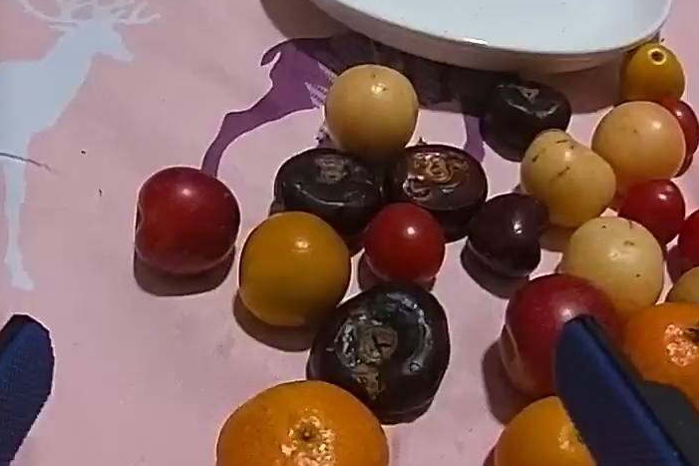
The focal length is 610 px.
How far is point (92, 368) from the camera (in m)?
0.19
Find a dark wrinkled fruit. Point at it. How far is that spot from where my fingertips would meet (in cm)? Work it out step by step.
Where the fingertips would meet: pixel (299, 311), depth ≈ 13.1 cm
Dark wrinkled fruit: pixel (379, 347), depth ≈ 18.4 cm
Forward = object depth - fingertip depth = 18.4 - 13.1 = 5.3 cm
Right of the fingertips ≈ 2.5 cm
Down from the fingertips ≈ 2.6 cm
Distance = sqrt(forward^2 + right^2 + down^2) = sqrt(5.3^2 + 2.5^2 + 2.6^2) = 6.4 cm
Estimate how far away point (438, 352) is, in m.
0.18
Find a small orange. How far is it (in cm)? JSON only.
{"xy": [301, 455], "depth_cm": 14.1}
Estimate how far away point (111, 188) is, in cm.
25.6
